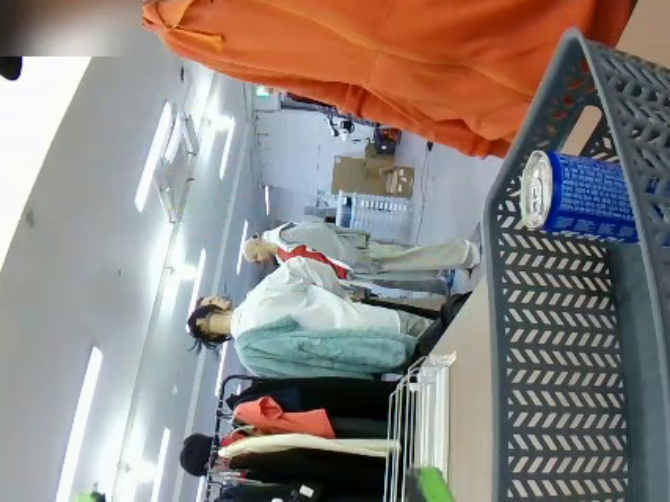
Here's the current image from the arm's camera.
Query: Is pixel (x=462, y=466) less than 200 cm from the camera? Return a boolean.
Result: true
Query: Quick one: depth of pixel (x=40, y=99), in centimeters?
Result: approximately 258.7 cm
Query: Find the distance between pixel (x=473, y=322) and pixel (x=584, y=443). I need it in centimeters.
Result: approximately 64.6 cm
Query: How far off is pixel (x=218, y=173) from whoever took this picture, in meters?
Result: approximately 4.850 m
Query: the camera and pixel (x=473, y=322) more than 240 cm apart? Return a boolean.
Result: false
